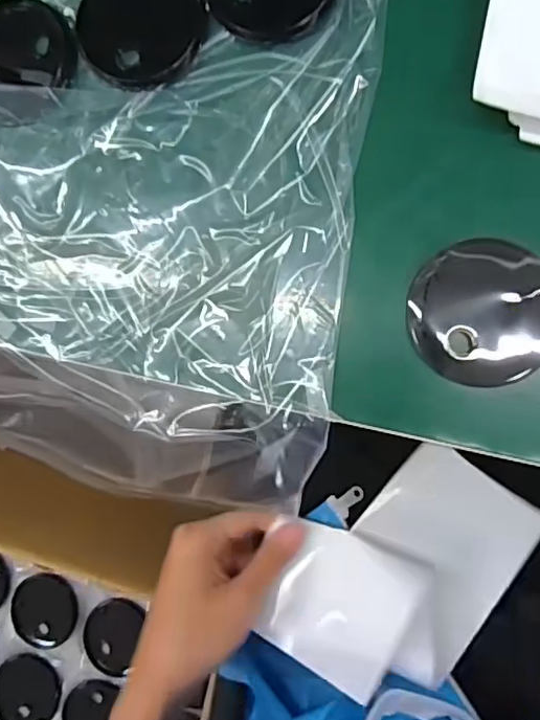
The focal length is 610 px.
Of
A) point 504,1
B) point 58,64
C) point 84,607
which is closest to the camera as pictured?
point 504,1

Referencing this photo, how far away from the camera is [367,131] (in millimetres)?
324

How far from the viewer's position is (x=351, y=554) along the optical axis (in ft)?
1.480

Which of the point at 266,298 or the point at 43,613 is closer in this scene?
the point at 266,298

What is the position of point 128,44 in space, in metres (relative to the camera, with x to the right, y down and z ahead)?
(-0.083, -0.187, 0.351)

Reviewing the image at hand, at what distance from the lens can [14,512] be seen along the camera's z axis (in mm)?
629

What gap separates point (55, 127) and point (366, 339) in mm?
223

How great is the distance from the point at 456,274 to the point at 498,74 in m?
0.106

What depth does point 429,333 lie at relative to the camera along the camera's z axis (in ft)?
1.058

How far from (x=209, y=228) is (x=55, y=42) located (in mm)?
148

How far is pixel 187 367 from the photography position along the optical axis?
1.138ft

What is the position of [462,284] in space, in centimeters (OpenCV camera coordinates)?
(10.2, -4.1, 31.6)

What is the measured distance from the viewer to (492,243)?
12.23 inches

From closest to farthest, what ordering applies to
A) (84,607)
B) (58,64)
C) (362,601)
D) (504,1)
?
(504,1) < (58,64) < (362,601) < (84,607)

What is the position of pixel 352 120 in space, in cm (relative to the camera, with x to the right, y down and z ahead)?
(4.6, -13.3, 32.7)

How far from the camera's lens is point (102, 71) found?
0.355m

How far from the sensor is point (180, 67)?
347 millimetres

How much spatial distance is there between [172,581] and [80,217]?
0.236m

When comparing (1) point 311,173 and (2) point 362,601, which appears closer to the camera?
(1) point 311,173

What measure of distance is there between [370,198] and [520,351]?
115 mm

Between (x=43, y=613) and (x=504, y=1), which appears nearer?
(x=504, y=1)

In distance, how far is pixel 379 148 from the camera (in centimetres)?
32.4

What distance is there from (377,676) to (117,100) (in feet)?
1.270
